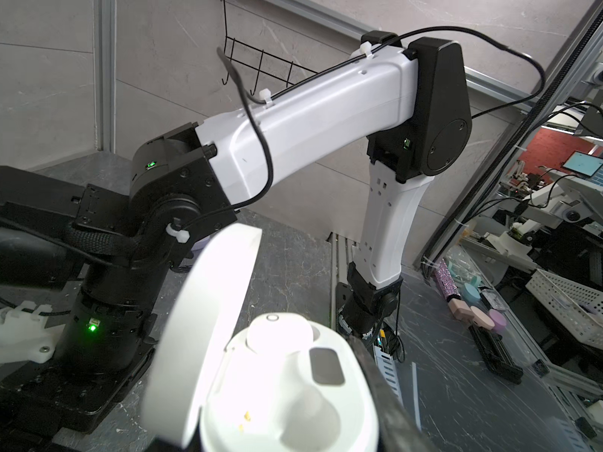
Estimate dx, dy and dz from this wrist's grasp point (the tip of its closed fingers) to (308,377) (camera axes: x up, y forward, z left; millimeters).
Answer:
(9, -28, -6)

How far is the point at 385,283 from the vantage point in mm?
415

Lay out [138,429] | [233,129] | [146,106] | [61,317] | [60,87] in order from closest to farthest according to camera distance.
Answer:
[138,429] → [233,129] → [61,317] → [60,87] → [146,106]

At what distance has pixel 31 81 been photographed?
1.620ft

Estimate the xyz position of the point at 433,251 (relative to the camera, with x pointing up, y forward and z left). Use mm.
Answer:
(-69, 770, -390)

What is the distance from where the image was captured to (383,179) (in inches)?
12.34

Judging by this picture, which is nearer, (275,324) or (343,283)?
(275,324)

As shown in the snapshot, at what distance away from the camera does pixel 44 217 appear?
0.493 feet

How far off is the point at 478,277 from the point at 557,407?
381 mm

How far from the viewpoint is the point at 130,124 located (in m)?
0.717

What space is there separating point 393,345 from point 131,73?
2.930 ft

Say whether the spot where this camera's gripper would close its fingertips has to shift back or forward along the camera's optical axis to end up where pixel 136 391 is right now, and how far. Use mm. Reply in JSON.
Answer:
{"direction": "back", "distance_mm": 23}

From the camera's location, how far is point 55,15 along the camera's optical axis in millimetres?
490

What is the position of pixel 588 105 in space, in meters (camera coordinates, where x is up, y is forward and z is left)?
(0.242, 0.555, -0.615)

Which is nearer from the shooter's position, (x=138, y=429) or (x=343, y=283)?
(x=138, y=429)

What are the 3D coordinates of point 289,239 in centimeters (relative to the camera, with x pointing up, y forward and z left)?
(-3.2, 68.1, 3.4)

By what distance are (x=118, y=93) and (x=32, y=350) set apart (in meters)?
0.727

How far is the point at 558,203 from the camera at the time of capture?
0.686 metres

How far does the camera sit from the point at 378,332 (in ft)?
1.715

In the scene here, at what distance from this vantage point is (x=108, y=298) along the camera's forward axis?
18.8 cm

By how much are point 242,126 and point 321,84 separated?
7.3cm

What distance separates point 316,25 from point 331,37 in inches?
1.67

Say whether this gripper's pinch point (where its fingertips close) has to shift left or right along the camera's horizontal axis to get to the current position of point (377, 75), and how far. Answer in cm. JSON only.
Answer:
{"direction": "right", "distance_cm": 6.5}

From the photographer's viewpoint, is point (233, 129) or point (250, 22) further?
point (250, 22)

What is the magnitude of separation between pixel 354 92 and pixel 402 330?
1.667 feet

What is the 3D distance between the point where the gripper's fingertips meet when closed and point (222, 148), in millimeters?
133

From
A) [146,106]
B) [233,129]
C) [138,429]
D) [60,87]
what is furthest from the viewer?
[146,106]
